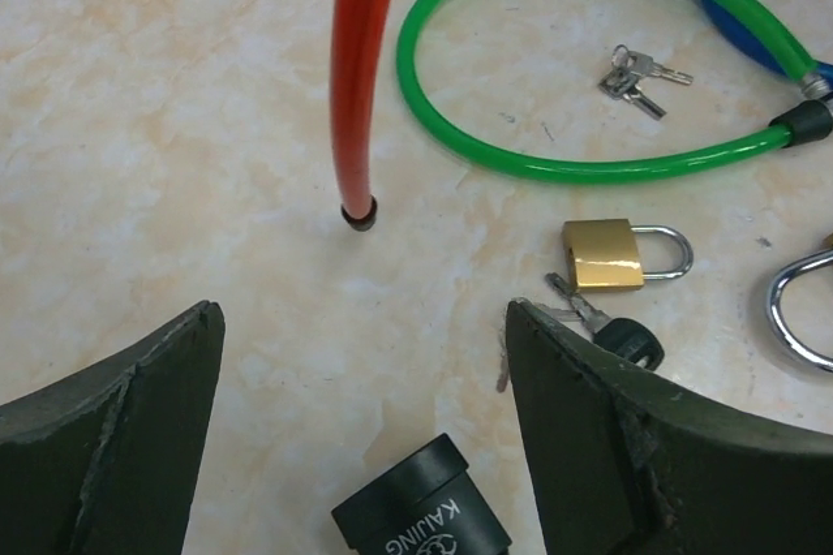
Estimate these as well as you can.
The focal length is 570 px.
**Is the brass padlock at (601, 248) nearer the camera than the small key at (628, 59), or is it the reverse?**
The brass padlock, I think.

